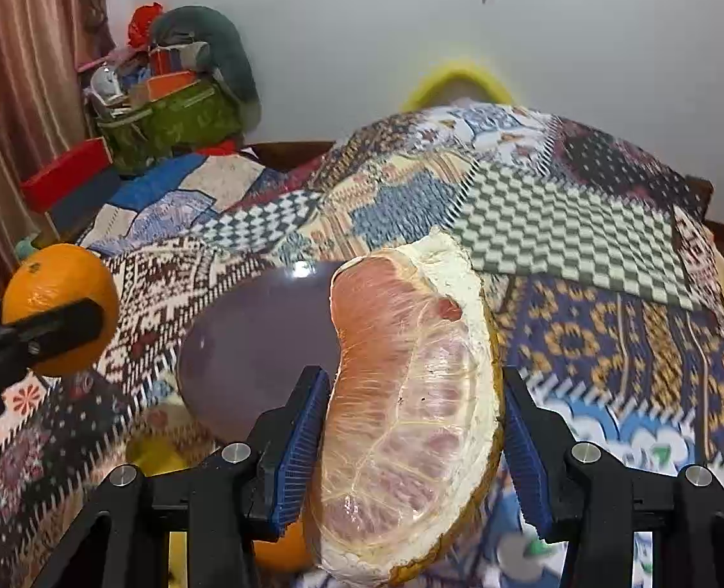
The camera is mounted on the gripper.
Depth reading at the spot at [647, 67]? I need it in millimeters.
roughly 880 millimetres

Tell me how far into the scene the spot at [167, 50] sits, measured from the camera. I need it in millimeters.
roughly 1288 millimetres

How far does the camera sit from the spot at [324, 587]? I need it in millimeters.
roughly 160 millimetres

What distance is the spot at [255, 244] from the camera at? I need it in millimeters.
roughly 448 millimetres

